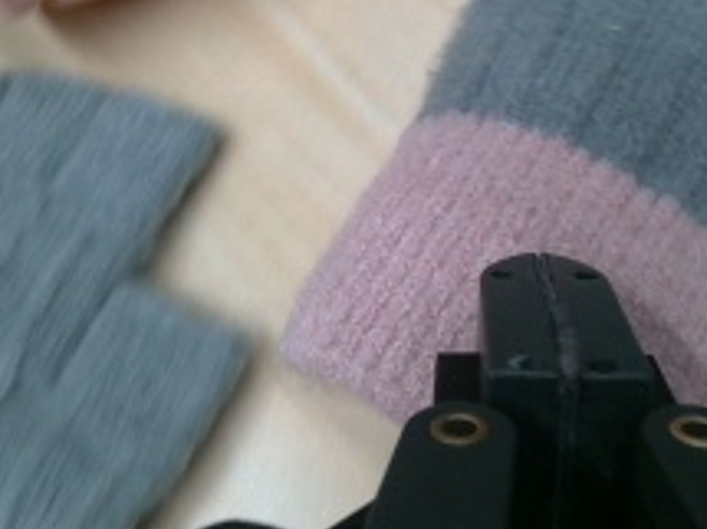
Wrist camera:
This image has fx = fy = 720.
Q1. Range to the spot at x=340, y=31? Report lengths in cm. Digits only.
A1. 15.6

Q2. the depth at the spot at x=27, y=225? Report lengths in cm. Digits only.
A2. 15.6

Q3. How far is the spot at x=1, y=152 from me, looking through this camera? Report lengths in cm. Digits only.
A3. 16.4

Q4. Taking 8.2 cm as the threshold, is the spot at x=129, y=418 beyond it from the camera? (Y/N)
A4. Y

